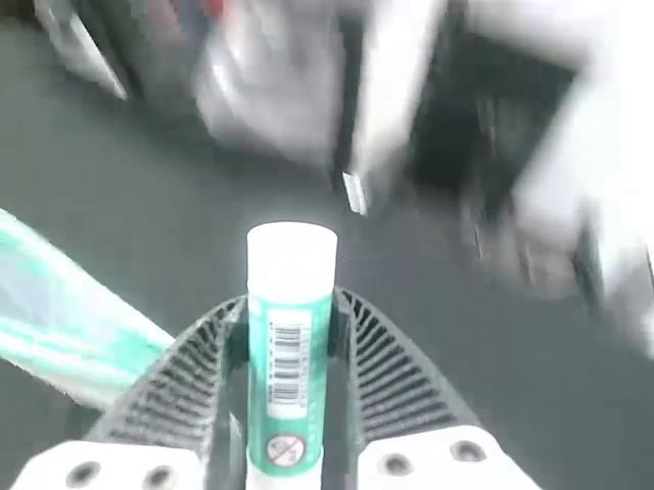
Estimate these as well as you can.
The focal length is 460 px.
Need depth of the surface at x=535, y=449 from the camera. (Unit: mm) Number only.
342

Judge whether the surface at x=194, y=281 lies more than 900 millimeters away from the camera. (yes/no)
no

what depth is the surface at x=20, y=409 at
(Unit: mm) Number only.
295

Does the surface at x=296, y=188 sit beyond the 1200 millimeters mark from the camera? (yes/no)
no

